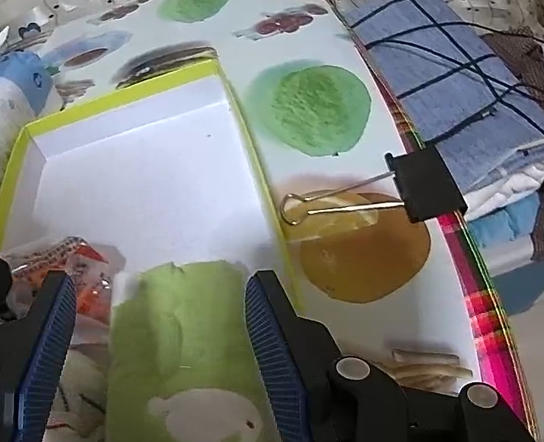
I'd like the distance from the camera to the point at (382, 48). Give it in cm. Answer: approx. 60.7 cm
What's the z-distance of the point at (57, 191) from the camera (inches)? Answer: approx. 11.1 in
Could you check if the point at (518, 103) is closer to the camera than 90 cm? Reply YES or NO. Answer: YES
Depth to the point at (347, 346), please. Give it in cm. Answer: approx. 18.6 cm
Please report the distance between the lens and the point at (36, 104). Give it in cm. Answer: approx. 31.2 cm
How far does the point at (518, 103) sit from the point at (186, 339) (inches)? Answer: approx. 21.3 in
